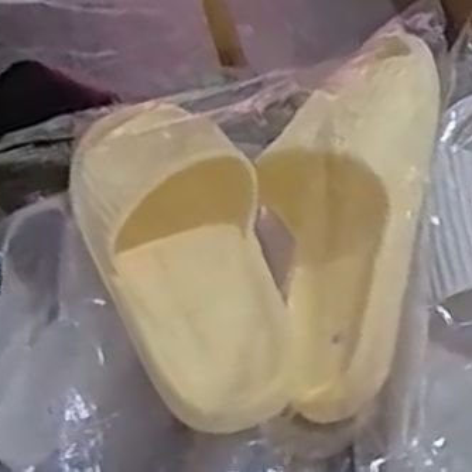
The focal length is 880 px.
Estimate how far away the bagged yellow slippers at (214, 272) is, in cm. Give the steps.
Opposite edges: (347, 62), (347, 418)
True size ~ 21.1 cm
Size in the image = 418 - 62 = 356 px
Distance = focal length * true size / size in the image = 880 * 21.1 / 356 = 52.2 cm
